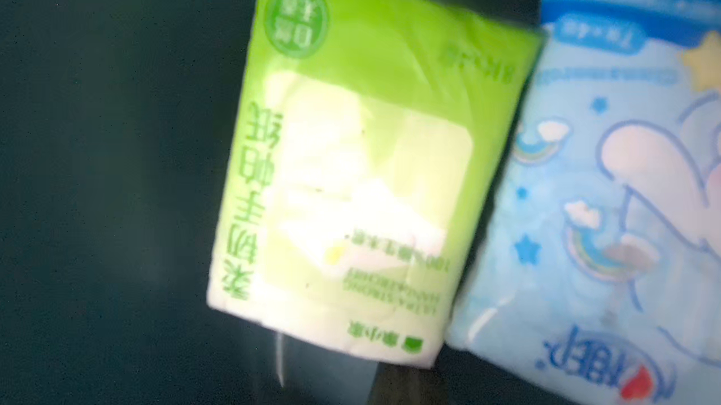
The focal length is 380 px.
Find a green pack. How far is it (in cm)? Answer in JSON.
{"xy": [383, 81], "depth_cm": 6.8}
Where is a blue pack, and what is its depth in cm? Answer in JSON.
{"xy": [700, 107], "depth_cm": 6.7}
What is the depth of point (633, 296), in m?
0.071
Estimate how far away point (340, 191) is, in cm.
7.1
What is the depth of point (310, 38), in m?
0.068
